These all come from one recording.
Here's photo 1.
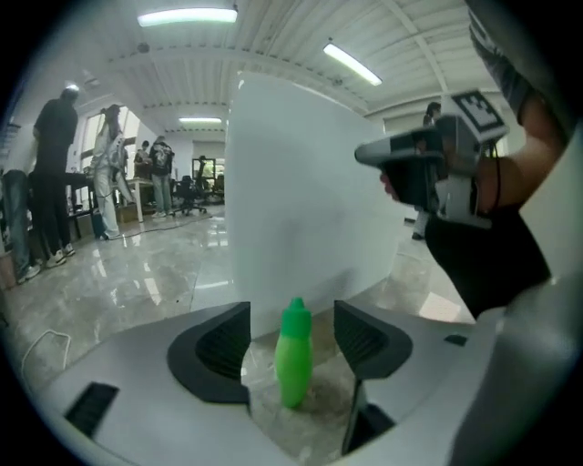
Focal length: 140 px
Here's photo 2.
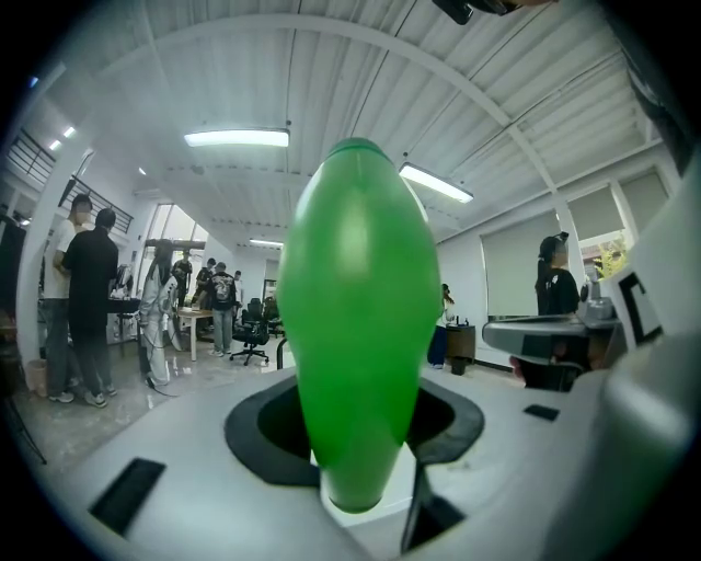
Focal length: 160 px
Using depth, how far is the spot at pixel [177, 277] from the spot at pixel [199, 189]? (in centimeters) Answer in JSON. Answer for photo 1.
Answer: {"estimate_cm": 245.8}
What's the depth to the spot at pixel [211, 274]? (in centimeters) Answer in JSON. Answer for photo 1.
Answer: {"estimate_cm": 55.0}
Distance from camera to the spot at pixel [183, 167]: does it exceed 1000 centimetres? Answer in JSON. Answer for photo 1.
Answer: {"estimate": false}
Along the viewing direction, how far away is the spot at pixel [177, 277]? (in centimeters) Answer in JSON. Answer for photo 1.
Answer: {"estimate_cm": 49.4}
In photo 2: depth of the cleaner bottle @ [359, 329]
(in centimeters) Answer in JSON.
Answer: {"estimate_cm": 5.7}
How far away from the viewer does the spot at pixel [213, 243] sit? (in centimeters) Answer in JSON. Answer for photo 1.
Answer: {"estimate_cm": 93.4}
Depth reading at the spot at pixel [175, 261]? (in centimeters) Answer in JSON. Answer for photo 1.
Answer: {"estimate_cm": 62.6}
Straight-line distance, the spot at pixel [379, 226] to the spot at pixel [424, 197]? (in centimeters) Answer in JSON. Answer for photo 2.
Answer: {"estimate_cm": 313.0}
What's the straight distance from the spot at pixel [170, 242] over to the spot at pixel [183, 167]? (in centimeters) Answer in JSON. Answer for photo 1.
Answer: {"estimate_cm": 507.3}
